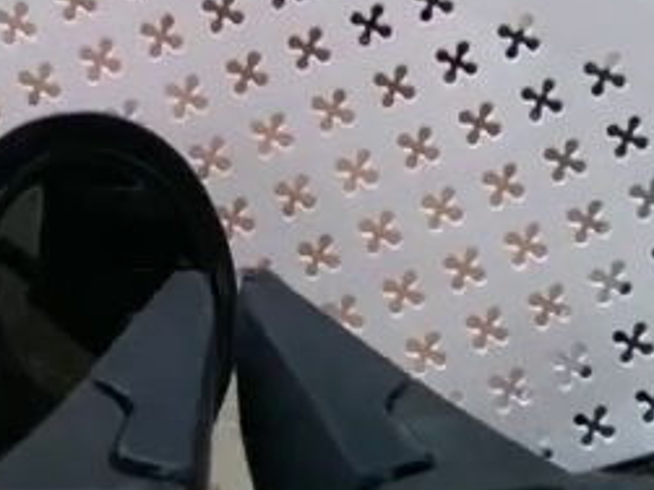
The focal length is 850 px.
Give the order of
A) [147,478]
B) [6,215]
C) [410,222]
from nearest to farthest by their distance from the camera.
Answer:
1. [147,478]
2. [6,215]
3. [410,222]

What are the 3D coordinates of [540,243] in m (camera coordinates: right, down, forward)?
(0.035, -0.001, 0.156)

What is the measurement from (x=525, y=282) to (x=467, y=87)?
3.5cm

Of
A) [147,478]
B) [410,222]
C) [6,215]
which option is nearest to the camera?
[147,478]

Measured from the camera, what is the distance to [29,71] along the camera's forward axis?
0.449 feet

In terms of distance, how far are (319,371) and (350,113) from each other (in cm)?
7.8

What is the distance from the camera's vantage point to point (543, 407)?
161 millimetres

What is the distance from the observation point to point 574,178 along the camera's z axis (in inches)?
6.12

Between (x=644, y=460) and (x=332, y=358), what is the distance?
103 millimetres

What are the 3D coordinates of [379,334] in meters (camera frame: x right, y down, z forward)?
(0.008, 0.015, 0.154)

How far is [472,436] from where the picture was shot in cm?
6.9

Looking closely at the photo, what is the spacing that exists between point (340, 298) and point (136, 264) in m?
0.037

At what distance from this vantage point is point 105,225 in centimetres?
13.4

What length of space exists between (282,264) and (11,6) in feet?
0.213

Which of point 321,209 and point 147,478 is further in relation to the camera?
point 321,209

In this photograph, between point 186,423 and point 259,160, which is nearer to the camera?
point 186,423

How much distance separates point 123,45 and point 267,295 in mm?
65

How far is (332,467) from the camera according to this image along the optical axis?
70 millimetres

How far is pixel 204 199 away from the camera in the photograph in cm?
13.9

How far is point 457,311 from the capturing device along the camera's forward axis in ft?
0.511

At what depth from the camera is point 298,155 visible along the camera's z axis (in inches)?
5.79

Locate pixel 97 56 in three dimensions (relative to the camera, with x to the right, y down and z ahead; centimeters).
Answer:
(-3.9, -3.2, 13.8)

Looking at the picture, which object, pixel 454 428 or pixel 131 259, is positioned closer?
pixel 454 428
